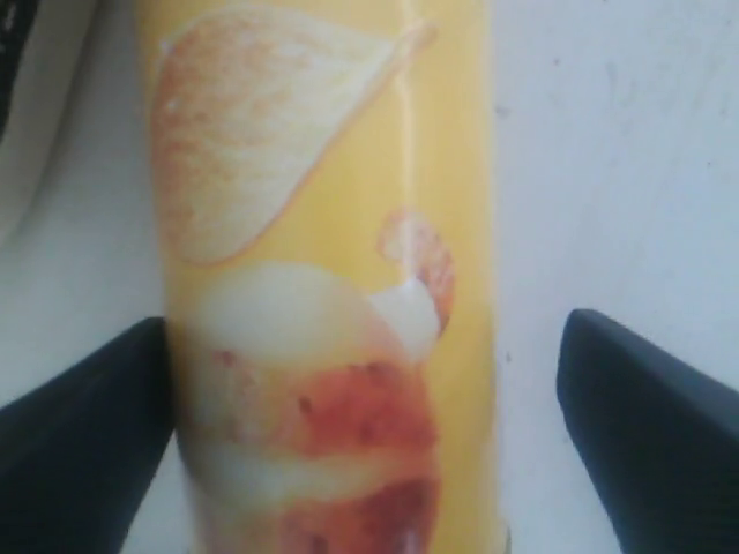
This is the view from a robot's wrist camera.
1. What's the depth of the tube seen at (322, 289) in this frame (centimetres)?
Approximately 8.9 centimeters
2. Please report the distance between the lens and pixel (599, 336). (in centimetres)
Approximately 11.3 centimeters
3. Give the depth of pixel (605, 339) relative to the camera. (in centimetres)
Approximately 11.1 centimeters
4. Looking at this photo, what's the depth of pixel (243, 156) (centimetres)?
Approximately 8.8 centimeters
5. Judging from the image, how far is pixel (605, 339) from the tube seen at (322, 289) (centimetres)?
Approximately 5.9 centimeters
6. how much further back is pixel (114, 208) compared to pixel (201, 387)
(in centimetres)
Approximately 6.5 centimeters
